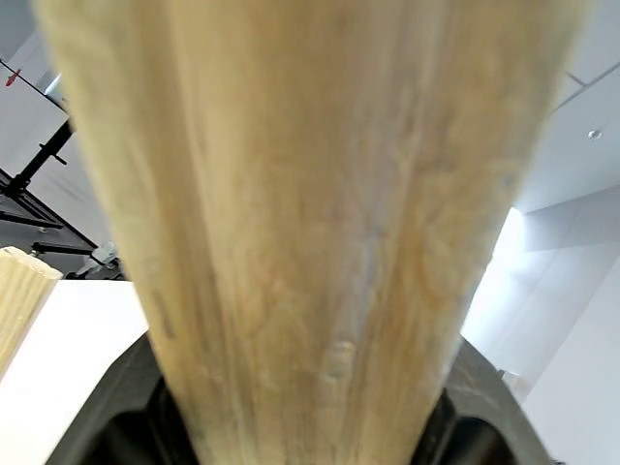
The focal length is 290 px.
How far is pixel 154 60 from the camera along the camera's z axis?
35mm

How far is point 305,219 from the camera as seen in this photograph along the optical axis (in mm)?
42

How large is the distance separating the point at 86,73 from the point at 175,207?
0.019 m

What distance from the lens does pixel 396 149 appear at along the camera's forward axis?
0.039 meters

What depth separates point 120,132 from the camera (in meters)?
0.038

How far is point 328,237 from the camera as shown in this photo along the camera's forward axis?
0.043m

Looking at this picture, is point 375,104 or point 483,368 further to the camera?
point 483,368

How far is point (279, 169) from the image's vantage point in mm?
39

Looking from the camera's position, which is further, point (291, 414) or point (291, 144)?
point (291, 414)

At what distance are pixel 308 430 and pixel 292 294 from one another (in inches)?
1.28

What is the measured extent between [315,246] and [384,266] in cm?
1.1

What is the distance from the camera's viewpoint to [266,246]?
4.4cm

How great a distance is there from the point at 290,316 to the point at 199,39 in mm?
39

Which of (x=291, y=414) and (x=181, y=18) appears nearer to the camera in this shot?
(x=181, y=18)

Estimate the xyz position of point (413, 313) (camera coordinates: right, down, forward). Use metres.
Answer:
(0.017, 0.010, 0.048)

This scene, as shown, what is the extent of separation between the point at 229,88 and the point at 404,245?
0.032 m

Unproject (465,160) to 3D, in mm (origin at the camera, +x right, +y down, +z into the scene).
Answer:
(21, -12, 39)

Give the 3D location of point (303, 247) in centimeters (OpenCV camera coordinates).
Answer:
(-0.1, -0.1, 4.4)

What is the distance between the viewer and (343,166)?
3.9cm

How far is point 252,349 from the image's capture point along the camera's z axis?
0.052m
